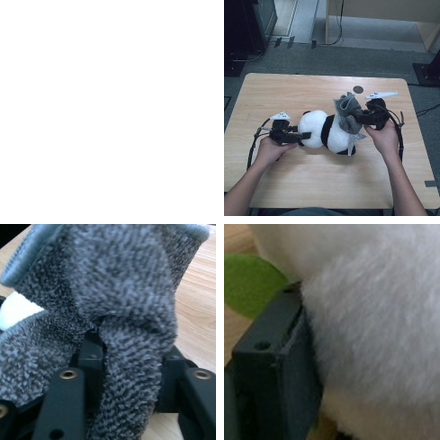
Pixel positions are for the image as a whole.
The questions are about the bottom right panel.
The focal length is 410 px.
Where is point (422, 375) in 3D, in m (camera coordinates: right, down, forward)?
(0.022, 0.011, 0.097)

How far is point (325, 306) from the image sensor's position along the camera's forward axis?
0.311 ft

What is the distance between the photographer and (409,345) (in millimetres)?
95

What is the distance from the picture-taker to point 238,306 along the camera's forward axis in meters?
0.14

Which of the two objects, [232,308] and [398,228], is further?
[232,308]

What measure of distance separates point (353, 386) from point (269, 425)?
2.9 centimetres

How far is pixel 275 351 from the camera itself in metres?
0.07

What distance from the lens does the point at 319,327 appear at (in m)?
0.09

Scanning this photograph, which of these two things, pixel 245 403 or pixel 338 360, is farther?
pixel 338 360

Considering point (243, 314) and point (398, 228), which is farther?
point (243, 314)

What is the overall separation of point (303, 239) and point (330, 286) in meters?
0.01

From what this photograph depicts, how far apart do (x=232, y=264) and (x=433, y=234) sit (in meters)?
0.06

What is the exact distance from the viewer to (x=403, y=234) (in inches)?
3.52

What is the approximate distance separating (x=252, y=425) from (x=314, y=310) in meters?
0.03

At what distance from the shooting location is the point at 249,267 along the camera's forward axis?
11.2 cm

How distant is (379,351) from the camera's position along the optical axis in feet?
0.32

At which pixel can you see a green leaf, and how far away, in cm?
(236, 278), 12.5 cm

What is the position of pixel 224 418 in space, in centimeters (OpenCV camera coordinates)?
(-1.6, 1.3, 6.6)
